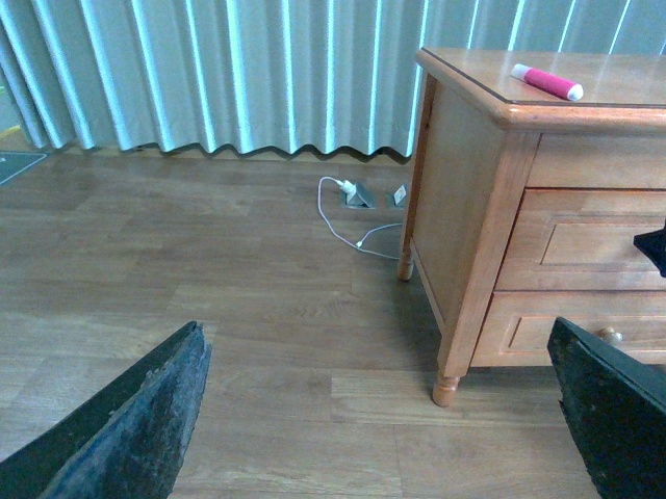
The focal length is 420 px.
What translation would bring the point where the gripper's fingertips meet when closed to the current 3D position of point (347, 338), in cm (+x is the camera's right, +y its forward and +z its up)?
(2.1, 75.1, -14.8)

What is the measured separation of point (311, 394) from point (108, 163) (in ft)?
4.399

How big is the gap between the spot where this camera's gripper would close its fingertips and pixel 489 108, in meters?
0.397

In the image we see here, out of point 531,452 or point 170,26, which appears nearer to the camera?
point 531,452

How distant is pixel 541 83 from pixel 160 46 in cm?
139.0

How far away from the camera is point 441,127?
2.179 ft

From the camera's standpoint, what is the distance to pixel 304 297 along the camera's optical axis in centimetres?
95.6

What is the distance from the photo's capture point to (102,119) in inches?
62.79

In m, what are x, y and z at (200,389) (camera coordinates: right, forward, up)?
(-0.032, 0.100, -0.032)

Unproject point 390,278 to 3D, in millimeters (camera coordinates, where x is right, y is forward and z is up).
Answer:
(143, 1029, -56)

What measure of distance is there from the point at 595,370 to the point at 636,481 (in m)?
0.020

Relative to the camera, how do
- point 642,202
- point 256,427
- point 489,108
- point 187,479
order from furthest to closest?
point 256,427, point 187,479, point 642,202, point 489,108

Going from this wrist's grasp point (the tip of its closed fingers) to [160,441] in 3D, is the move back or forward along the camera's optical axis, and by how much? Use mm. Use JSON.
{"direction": "back", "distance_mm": 21}

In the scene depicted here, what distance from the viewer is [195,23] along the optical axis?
4.525 ft

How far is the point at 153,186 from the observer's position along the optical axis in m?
1.430

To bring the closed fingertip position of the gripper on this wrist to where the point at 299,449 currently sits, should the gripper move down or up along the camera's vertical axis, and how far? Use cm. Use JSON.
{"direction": "down", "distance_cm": 28.2}

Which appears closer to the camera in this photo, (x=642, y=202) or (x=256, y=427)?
(x=642, y=202)

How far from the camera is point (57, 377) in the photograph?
0.750m

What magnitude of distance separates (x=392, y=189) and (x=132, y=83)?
3.368 feet

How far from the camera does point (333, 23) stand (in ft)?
4.589

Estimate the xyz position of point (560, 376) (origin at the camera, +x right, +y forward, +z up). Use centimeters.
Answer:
(5.2, 9.5, -2.8)

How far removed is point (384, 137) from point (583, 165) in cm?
128.0

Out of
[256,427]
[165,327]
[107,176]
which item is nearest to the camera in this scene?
[256,427]

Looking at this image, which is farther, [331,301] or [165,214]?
[165,214]

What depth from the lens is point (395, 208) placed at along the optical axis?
1348 millimetres

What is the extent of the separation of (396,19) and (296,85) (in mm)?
416

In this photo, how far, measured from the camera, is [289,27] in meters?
1.394
